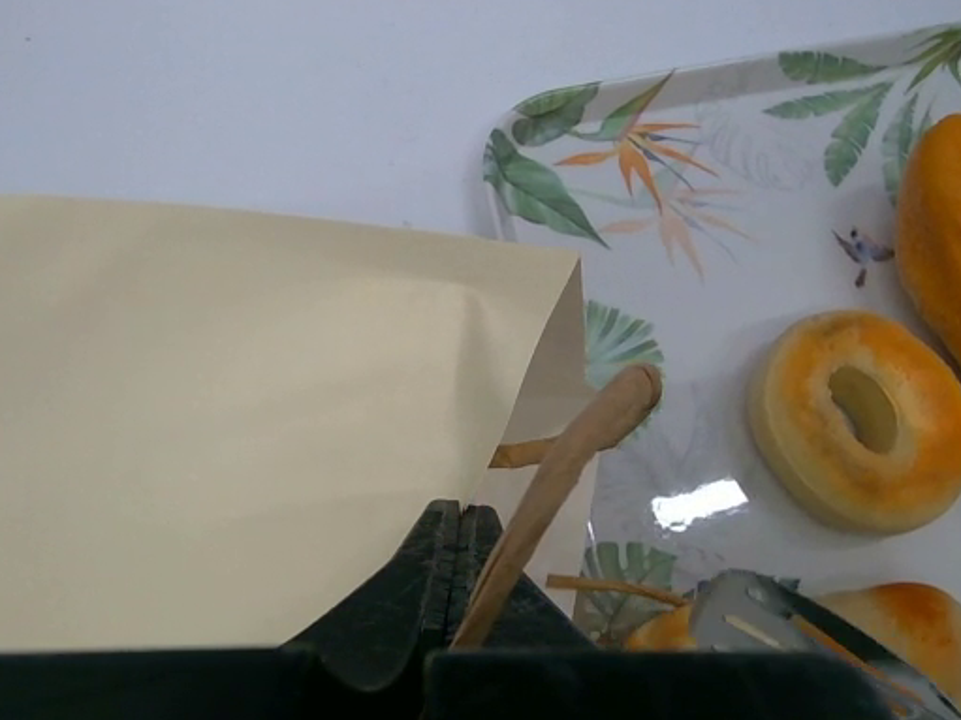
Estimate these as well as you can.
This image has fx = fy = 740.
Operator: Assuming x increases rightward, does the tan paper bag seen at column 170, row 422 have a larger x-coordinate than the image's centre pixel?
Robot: No.
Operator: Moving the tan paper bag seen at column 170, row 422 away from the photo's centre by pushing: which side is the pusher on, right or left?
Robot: Right.
